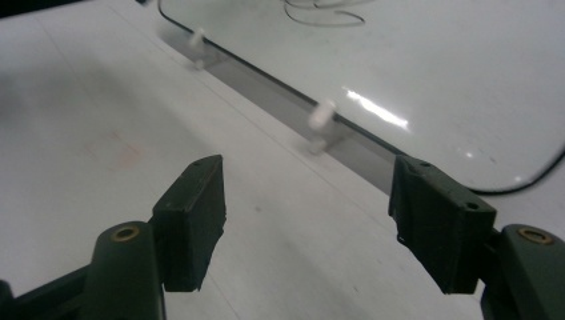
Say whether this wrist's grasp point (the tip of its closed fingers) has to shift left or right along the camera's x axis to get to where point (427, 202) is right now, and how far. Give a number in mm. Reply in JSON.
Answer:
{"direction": "right", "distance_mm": 32}

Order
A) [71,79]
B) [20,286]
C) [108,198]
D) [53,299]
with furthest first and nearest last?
[71,79] → [108,198] → [20,286] → [53,299]

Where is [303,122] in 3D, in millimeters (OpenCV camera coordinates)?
(17, -31, 238)

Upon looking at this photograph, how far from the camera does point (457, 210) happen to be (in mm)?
69

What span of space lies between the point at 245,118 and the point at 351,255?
0.460 ft

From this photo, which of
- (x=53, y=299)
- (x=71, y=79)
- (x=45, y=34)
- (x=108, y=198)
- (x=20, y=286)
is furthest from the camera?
(x=45, y=34)

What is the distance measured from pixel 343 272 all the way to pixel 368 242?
2.4 cm

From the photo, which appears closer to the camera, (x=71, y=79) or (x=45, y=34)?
(x=71, y=79)

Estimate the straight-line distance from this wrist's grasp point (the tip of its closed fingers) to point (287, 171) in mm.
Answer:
90

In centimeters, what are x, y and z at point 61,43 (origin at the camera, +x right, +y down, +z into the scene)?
(-27.6, -14.6, 36.1)

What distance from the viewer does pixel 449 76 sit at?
0.528 feet

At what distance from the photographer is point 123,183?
203mm

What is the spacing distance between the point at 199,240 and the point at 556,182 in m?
0.228

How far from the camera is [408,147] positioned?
16.6 centimetres

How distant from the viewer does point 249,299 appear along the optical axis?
5.77 inches

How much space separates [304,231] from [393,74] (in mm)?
110

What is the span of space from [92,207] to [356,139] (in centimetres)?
19.0

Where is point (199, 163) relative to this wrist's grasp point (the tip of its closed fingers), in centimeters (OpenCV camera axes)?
(-3.6, -0.5, -1.8)

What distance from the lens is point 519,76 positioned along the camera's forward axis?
0.473 ft

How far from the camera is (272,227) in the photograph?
174 millimetres

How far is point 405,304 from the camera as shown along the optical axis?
14.0 centimetres

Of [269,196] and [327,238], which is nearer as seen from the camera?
[327,238]

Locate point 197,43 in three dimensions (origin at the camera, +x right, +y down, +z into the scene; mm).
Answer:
(-82, -113, 281)

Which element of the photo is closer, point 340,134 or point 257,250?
point 257,250

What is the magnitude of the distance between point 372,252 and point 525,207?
0.101m

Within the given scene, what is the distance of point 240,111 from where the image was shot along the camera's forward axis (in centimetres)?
25.1

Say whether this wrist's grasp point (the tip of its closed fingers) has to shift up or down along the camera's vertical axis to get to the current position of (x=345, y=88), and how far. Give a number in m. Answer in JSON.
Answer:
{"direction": "up", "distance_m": 0.054}
